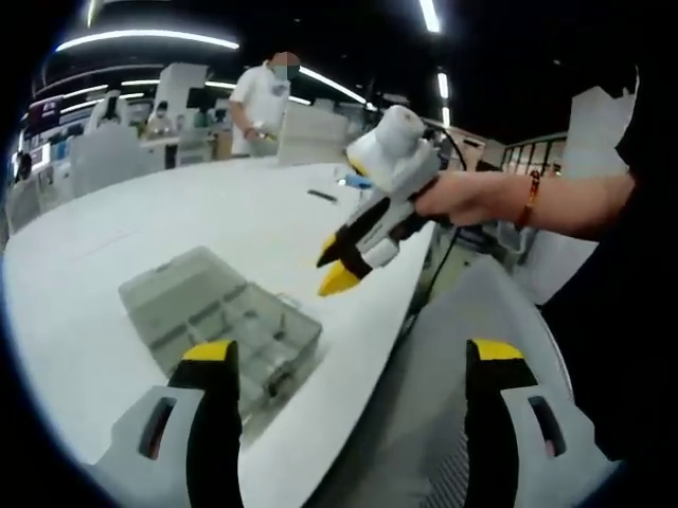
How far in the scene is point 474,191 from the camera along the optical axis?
0.19 m

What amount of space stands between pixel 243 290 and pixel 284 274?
11.9cm

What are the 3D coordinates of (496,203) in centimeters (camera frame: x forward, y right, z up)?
(18.4, 14.4, 4.2)

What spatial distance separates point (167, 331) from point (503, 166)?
595.8cm

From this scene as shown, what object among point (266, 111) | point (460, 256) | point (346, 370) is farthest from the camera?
point (460, 256)

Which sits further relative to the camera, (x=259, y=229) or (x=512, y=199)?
(x=259, y=229)

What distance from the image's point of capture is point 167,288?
219mm

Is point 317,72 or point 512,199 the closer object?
point 512,199

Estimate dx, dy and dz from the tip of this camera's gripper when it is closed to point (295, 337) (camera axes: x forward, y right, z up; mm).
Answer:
(88, -52, -42)

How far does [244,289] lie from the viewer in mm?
257

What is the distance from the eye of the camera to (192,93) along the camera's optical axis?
7.590 feet

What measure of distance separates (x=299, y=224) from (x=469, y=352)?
510 mm

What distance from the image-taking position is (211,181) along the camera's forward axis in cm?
73.9

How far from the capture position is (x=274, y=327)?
219 mm

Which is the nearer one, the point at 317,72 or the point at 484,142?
the point at 317,72

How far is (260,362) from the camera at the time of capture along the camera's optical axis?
219mm

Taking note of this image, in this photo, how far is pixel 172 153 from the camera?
6.524 feet

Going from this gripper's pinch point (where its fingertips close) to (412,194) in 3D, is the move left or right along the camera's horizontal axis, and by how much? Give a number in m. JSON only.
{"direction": "right", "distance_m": 0.064}

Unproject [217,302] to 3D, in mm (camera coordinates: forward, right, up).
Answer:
(226, -154, -65)

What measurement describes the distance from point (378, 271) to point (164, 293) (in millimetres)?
375

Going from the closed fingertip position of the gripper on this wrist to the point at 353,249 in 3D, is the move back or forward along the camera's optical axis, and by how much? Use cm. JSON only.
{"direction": "forward", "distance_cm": 11.2}

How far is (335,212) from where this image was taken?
685 millimetres

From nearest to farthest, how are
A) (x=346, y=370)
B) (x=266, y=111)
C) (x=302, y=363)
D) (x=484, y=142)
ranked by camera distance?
(x=302, y=363)
(x=346, y=370)
(x=266, y=111)
(x=484, y=142)

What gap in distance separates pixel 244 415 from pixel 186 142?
3223 millimetres

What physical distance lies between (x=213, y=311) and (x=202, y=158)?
3.23 meters

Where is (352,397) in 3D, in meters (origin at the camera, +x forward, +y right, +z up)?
(0.207, 0.003, -0.165)

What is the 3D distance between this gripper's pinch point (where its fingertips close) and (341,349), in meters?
0.16
